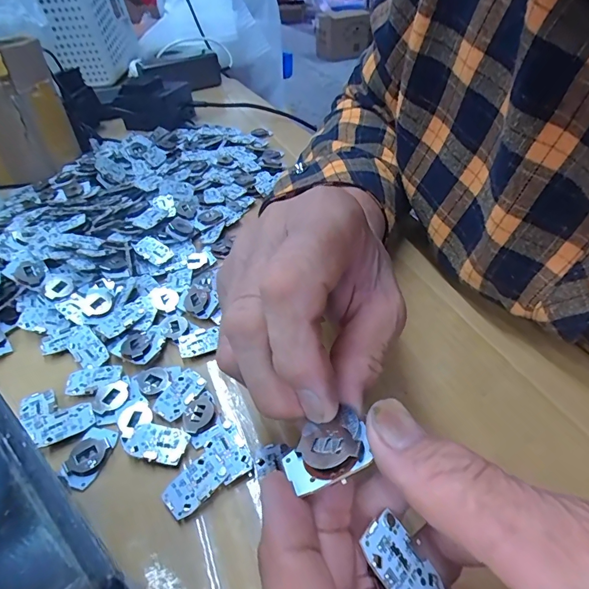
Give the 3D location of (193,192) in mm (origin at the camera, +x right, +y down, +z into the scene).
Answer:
(-93, -93, 366)

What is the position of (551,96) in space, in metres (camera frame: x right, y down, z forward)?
(0.112, -0.086, 0.173)

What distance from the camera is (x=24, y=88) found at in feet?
1.28

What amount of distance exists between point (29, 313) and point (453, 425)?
0.27 m

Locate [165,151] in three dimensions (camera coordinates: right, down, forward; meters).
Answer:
(-0.146, -0.161, 0.451)

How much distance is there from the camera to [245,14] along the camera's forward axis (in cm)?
76.3

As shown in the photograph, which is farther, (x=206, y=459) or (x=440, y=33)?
(x=440, y=33)

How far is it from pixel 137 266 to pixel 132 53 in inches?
27.13

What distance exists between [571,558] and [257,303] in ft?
0.33

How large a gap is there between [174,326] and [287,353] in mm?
154

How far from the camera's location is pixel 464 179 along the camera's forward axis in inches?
9.58

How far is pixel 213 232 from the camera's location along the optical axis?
0.34 meters

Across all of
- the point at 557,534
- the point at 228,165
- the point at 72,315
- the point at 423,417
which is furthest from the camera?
the point at 228,165

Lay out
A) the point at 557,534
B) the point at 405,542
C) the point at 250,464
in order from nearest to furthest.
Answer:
the point at 557,534, the point at 405,542, the point at 250,464

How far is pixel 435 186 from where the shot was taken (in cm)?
26.3

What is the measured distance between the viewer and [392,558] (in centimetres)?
11.9

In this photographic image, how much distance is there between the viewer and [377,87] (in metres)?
0.32

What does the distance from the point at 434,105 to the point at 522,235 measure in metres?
0.10

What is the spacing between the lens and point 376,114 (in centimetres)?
32.4

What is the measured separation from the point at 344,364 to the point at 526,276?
5.44 inches

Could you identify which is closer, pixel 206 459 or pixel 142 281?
pixel 206 459

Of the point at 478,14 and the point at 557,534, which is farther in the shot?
the point at 478,14

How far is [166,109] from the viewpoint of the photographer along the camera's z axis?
0.52m
